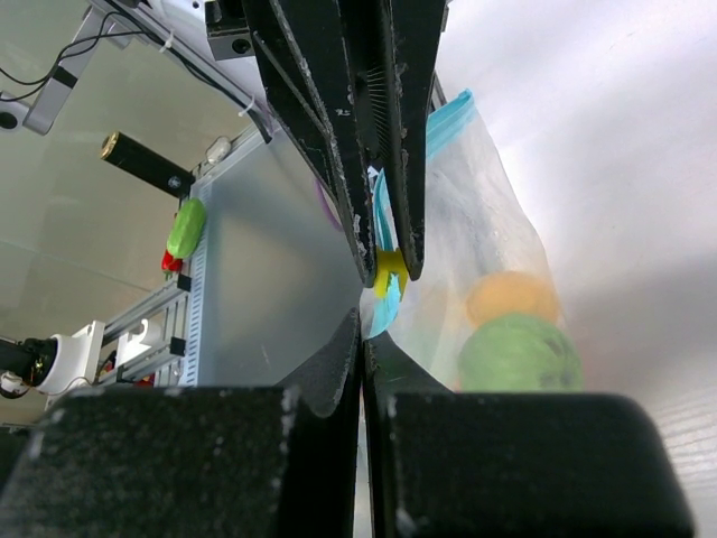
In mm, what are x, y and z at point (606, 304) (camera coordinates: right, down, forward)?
(205, 28, 366)

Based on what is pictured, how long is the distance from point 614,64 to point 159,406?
0.541m

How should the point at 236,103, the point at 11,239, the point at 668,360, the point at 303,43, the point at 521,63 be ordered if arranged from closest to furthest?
the point at 303,43
the point at 668,360
the point at 521,63
the point at 236,103
the point at 11,239

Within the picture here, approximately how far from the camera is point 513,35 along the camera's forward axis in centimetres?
54.6

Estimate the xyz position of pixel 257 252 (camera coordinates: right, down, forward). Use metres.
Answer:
(-0.168, -0.030, 0.695)

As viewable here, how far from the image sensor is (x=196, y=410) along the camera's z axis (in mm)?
34

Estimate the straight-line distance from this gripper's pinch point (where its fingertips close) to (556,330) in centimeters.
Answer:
28.5

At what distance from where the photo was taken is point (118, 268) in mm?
1397

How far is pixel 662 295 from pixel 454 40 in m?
0.450

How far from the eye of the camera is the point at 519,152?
47.5cm

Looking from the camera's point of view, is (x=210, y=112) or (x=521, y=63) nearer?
(x=521, y=63)

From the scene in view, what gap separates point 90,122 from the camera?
3.760 ft

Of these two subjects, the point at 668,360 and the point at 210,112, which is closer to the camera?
the point at 668,360

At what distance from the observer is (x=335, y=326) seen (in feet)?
1.756

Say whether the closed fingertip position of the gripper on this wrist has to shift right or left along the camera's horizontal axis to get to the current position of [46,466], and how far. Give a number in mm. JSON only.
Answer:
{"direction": "left", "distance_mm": 22}

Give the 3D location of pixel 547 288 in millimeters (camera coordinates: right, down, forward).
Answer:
(167, 16, 397)

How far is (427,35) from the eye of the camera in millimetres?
117

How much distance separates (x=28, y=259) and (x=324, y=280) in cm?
114.4

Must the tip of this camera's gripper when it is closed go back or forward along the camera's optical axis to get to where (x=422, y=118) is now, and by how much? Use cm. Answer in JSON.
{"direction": "back", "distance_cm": 2.3}

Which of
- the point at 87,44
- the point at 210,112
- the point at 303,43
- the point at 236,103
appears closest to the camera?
the point at 303,43

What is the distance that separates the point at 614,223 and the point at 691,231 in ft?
0.188

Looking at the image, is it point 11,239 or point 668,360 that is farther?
point 11,239

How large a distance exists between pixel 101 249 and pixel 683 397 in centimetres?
148.0

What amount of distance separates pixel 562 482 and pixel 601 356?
0.374 metres

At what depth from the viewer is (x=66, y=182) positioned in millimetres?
1204

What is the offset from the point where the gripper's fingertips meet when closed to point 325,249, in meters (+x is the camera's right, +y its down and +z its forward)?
(-0.051, -0.047, 0.452)

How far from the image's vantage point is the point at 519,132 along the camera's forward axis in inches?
19.12
